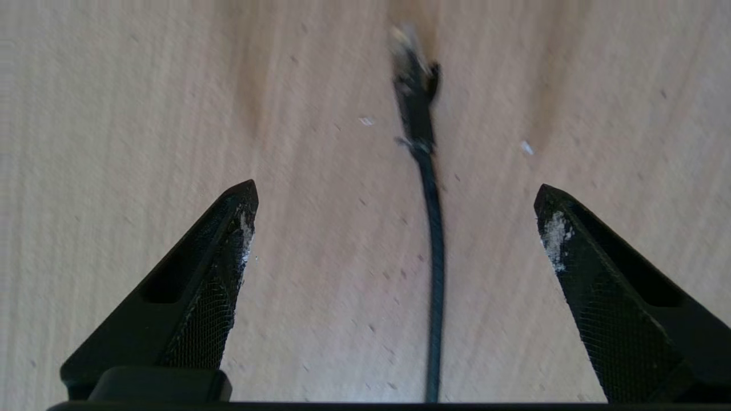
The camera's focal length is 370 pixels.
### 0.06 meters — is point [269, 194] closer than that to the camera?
No

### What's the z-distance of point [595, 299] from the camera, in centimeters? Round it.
Roughly 8 centimeters.

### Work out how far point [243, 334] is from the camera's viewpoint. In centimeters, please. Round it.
I'd say 15 centimeters.

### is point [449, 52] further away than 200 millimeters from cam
No

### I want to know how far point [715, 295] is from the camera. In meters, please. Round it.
The camera is 0.14 meters from point [715, 295].

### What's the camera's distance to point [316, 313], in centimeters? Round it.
Looks like 14 centimeters.

